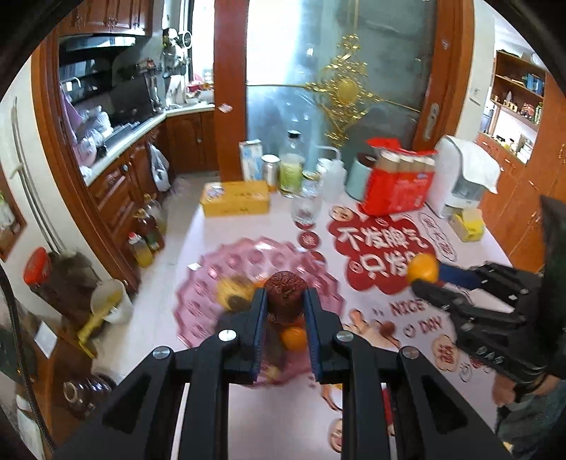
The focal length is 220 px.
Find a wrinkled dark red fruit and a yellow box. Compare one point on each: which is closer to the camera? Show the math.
Wrinkled dark red fruit: at (286, 294), depth ≈ 11.9 cm
Yellow box: at (234, 202), depth ≈ 55.6 cm
Depths: 11.9 < 55.6
Closer to the camera: wrinkled dark red fruit
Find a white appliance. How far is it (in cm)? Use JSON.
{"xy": [460, 177], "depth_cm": 50.8}
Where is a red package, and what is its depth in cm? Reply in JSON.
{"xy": [398, 182], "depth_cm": 54.4}
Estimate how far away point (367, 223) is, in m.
0.593
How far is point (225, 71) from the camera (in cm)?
44.7
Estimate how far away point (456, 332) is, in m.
0.100
